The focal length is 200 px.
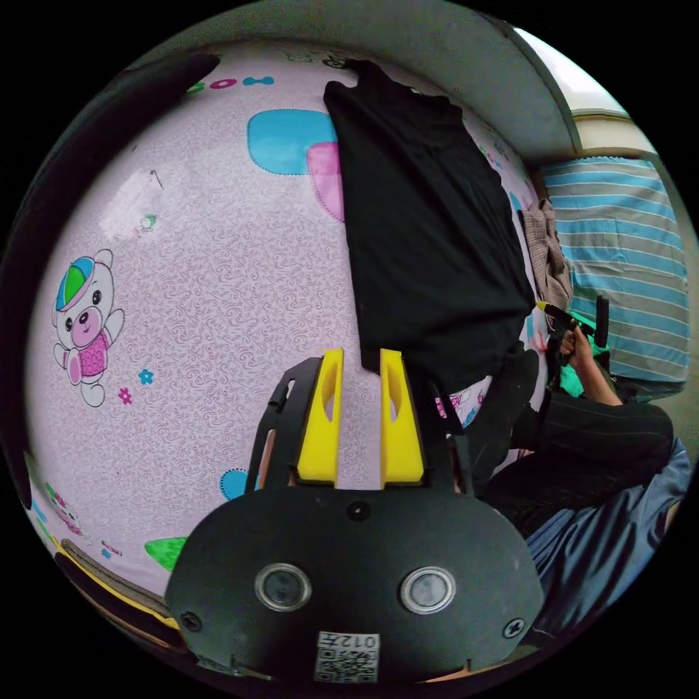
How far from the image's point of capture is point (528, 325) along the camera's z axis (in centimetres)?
40.6

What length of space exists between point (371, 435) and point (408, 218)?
245mm

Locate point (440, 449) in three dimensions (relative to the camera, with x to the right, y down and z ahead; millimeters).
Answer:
(33, 35, 68)

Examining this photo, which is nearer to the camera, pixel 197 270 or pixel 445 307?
pixel 197 270

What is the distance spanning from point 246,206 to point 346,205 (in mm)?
94

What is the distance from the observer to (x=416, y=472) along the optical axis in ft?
0.203

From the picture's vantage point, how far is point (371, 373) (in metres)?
0.200

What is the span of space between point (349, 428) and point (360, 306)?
118mm

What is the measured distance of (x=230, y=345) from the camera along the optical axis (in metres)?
0.142

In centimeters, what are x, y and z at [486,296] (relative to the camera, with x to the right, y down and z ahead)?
(20.2, -8.8, 26.2)

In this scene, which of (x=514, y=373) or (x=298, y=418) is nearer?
(x=298, y=418)

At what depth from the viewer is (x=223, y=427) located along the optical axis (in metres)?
0.143

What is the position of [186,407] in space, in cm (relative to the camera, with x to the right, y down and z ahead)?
(-13.0, 4.1, 12.8)

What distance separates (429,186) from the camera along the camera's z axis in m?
0.201

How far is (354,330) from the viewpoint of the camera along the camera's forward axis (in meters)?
0.187

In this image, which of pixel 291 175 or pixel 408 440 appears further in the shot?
pixel 291 175

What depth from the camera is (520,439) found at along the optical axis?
0.289m

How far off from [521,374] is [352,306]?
0.313 meters

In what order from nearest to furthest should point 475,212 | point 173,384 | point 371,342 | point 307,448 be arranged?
point 307,448, point 173,384, point 371,342, point 475,212

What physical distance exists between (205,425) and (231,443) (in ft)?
0.087

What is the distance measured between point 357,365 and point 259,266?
0.121 metres

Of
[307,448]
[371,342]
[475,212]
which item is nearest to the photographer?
[307,448]

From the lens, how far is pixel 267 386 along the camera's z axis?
0.157 meters
